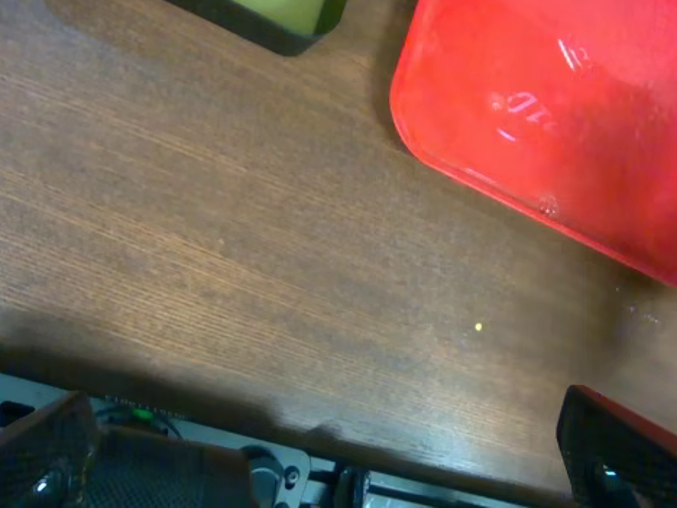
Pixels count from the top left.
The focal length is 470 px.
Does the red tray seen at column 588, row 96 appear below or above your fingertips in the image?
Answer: Above.
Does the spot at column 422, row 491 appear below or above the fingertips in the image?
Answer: Below.
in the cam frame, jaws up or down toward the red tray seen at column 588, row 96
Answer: Up.
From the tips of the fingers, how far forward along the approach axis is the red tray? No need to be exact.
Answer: 36 cm.
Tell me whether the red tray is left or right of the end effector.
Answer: Right.
